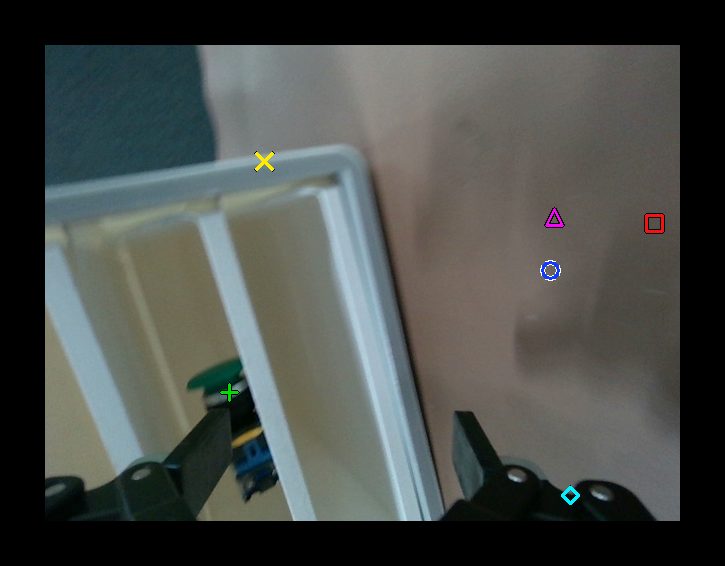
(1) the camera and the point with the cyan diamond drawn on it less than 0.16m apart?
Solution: yes
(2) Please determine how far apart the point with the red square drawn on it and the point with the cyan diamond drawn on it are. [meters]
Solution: 0.077
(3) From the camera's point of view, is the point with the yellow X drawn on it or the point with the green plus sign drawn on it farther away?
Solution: point with the green plus sign drawn on it
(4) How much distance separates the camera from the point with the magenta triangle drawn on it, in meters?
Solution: 0.128
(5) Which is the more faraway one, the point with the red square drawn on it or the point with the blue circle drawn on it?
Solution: point with the blue circle drawn on it
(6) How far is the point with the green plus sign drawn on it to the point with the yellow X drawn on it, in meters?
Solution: 0.130
